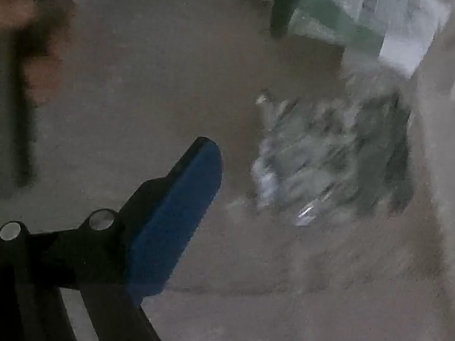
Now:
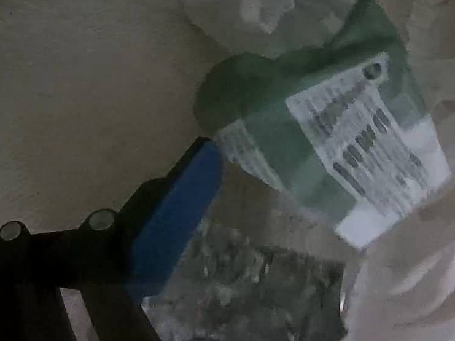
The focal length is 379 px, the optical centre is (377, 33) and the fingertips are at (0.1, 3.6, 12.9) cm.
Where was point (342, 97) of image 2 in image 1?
out of view
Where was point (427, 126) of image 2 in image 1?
out of view
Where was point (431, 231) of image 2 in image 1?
out of view
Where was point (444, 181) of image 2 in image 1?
[448, 16]
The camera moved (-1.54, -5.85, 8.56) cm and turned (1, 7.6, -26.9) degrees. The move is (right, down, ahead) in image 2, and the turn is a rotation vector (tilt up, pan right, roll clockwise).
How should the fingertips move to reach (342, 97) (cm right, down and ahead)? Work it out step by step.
In image 1: out of view, so can't triangulate
Estimated depth ~ 10.7 cm
Right of the camera = (x - centre x) * depth / focal length = (342 - 377) * 10.7 / 379 = -1.0 cm
Down from the camera = (y - centre y) * depth / focal length = (97 - 33) * 10.7 / 379 = 1.8 cm
Offset = (right, down, depth) - fingertips = (-1.0, 1.8, 10.7) - (0.1, 3.6, 12.9) = (-1.1, -1.8, -2.2) cm
Between the fingers? no
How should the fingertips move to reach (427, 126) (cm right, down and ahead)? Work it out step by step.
In image 1: out of view, so can't triangulate
Estimated depth ~ 13.9 cm
Right of the camera = (x - centre x) * depth / focal length = (427 - 377) * 13.9 / 379 = 1.8 cm
Down from the camera = (y - centre y) * depth / focal length = (126 - 33) * 13.9 / 379 = 3.4 cm
Offset = (right, down, depth) - fingertips = (1.8, 3.4, 13.9) - (0.1, 3.6, 12.9) = (1.7, -0.2, 1.0) cm
Between the fingers? maybe
